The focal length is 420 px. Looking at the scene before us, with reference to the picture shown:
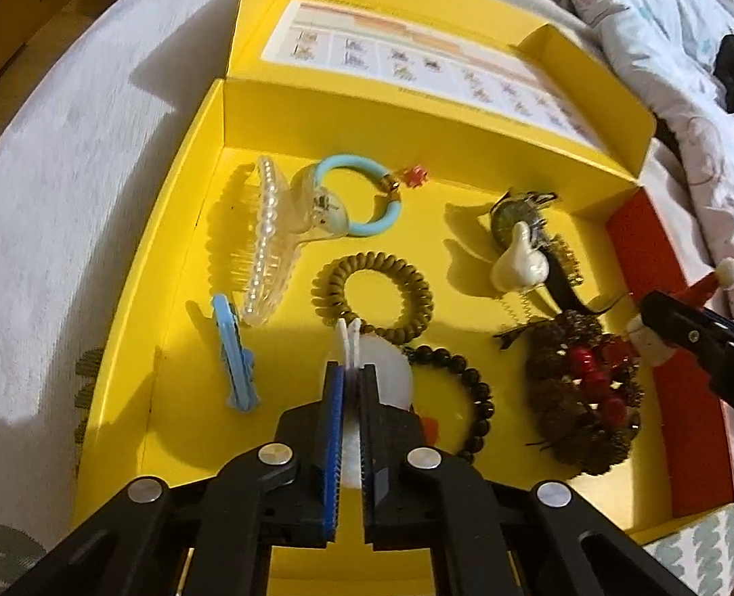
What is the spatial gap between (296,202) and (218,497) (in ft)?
0.539

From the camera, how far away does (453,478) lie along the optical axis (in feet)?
0.242

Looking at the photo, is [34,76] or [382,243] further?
[34,76]

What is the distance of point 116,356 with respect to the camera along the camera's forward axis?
0.128 meters

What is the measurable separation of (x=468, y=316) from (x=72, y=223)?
0.232m

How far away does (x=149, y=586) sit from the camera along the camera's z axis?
49 millimetres

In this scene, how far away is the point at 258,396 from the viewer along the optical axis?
183 millimetres

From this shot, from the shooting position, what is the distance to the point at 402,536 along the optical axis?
0.068 metres

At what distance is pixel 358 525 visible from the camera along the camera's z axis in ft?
0.545

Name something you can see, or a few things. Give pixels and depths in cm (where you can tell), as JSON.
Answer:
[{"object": "blue clip", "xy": [235, 356], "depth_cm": 18.2}, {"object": "blue ring tie", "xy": [369, 197]}, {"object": "black bead bracelet", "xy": [475, 392]}, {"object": "white pom-pom rabbit hair clip", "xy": [391, 378], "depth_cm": 14.5}, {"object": "pinecone wreath", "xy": [579, 404], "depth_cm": 20.3}, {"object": "brown coil tie", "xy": [374, 297]}]

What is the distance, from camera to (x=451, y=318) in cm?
22.9

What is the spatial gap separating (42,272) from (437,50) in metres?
0.346

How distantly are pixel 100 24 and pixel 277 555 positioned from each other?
472 mm

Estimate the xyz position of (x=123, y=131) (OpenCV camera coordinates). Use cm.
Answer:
(-15.9, -10.7, 22.4)

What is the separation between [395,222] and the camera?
0.834 feet

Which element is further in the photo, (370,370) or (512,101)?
(512,101)

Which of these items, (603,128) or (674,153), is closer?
(603,128)

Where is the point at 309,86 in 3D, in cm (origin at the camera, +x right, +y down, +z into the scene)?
(-3.3, -12.4, 22.4)
